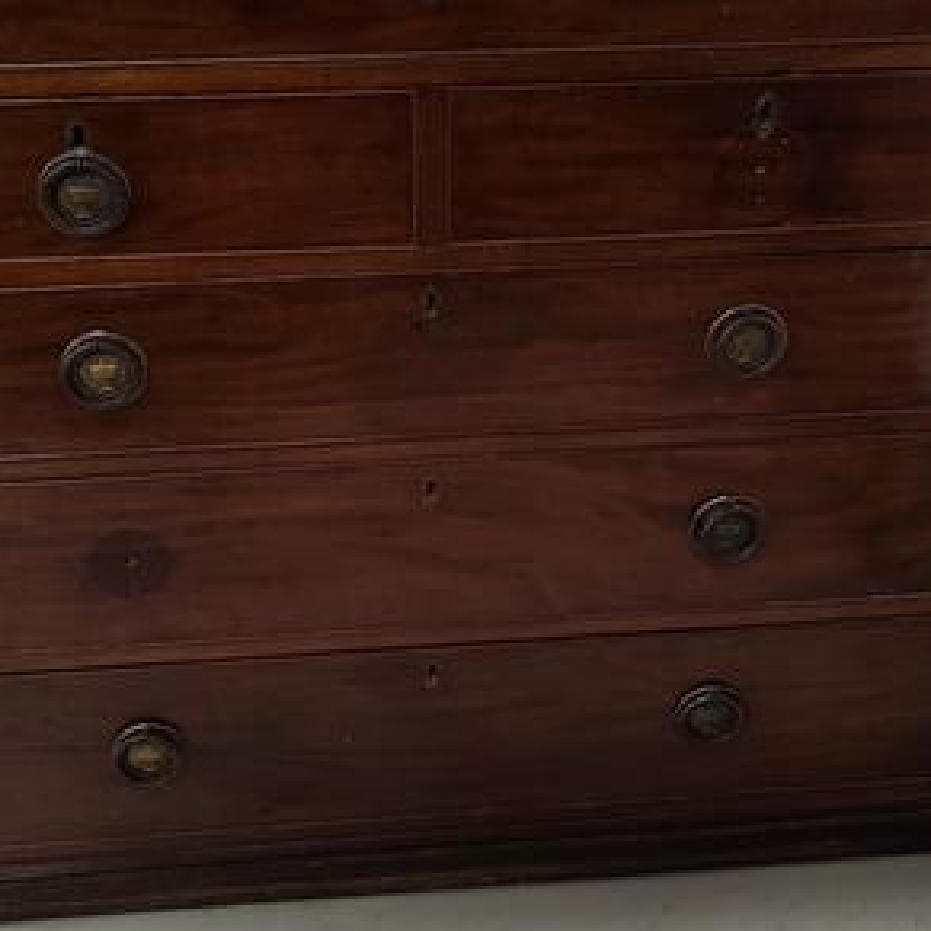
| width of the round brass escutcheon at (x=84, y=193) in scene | 0.07 meters |
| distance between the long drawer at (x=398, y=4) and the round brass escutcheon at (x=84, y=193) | 0.29 meters |
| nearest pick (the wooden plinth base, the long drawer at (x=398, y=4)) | The long drawer |
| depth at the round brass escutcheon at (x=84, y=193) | 1.84 meters |
